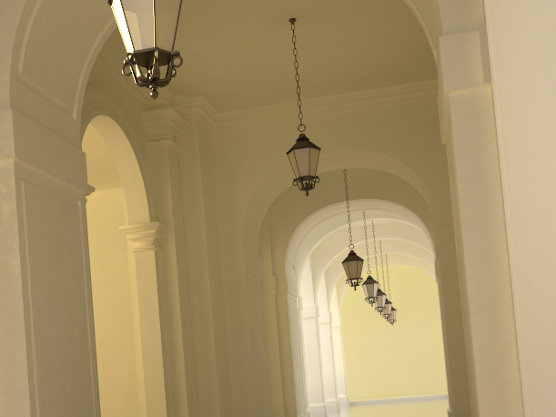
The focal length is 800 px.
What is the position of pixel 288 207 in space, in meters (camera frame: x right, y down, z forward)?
(0.24, -0.01, 19.76)

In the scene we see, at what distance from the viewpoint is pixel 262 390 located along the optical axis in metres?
15.3

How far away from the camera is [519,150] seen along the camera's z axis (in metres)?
2.42

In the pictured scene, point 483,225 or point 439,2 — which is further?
point 439,2

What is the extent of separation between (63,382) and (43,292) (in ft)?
2.79

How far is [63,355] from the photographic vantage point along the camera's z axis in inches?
282

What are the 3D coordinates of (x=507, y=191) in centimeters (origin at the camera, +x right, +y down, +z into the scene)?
(80, -5, 286)

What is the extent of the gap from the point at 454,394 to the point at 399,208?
678 cm

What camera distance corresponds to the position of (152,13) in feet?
16.1

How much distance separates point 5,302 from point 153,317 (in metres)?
6.46

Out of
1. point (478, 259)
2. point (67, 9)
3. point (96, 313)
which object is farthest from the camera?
point (96, 313)

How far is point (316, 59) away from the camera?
13.4 m

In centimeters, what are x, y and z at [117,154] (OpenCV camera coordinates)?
(-256, -85, 1298)

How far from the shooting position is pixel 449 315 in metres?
14.2

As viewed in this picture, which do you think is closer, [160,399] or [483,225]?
[483,225]

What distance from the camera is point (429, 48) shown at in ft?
44.1

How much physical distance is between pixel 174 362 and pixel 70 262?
19.4 ft

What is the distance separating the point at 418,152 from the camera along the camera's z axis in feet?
48.7

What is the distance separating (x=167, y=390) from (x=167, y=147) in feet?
13.5

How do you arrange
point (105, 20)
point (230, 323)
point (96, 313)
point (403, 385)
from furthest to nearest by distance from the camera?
1. point (403, 385)
2. point (96, 313)
3. point (230, 323)
4. point (105, 20)

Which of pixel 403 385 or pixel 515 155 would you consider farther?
pixel 403 385

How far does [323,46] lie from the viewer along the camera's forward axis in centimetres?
1297

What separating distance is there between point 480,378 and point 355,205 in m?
14.4
